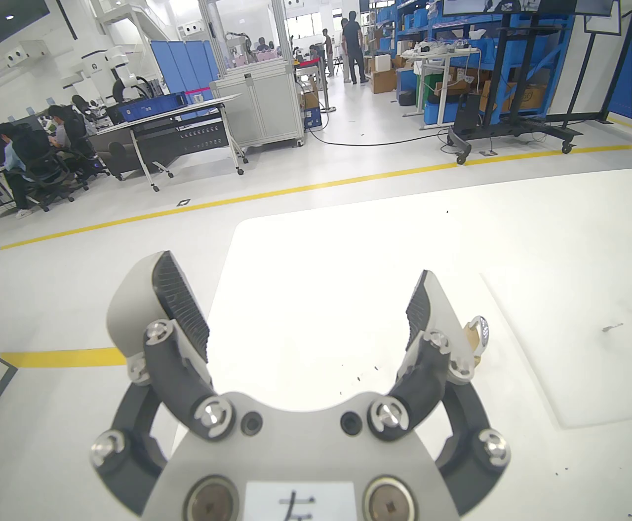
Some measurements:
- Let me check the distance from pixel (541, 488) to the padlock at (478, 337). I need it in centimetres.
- Approximately 13.6 centimetres.
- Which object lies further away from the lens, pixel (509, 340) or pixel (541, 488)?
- Pixel (509, 340).
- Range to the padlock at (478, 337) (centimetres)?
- Approximately 23.6 centimetres.
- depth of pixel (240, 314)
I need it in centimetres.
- Approximately 35.5 centimetres.
